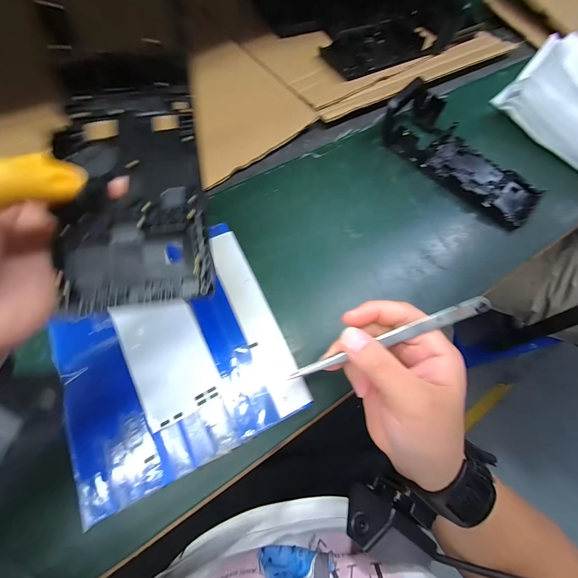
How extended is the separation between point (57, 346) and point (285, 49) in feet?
1.632

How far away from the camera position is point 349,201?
1.038 ft

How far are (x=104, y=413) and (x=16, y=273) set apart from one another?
0.483 ft

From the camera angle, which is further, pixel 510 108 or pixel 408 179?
pixel 510 108

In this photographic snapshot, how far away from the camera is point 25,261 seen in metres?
0.134

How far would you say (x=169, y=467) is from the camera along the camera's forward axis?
8.10 inches

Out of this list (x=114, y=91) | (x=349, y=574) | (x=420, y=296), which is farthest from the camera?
(x=420, y=296)

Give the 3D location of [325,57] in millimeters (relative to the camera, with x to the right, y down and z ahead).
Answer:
(55, -352, 393)

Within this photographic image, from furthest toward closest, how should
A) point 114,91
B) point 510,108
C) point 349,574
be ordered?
point 510,108
point 349,574
point 114,91

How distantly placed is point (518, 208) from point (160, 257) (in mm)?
401

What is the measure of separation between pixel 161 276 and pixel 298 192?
0.227 m

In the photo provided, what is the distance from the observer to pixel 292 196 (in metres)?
0.314

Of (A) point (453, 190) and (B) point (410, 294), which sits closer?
(B) point (410, 294)

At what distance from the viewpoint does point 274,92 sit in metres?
0.348

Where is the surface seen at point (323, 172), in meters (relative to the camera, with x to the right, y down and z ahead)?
(0.044, -0.149, 0.330)

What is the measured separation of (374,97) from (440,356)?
371mm

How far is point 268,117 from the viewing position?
332 mm

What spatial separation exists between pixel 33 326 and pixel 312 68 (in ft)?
1.509

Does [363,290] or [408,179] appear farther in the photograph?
[408,179]

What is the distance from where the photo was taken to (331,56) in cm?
39.3

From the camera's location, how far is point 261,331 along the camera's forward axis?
0.248 meters

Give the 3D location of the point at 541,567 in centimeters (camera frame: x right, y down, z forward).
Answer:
(18.7, 20.6, 19.2)

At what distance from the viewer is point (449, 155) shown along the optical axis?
0.342m
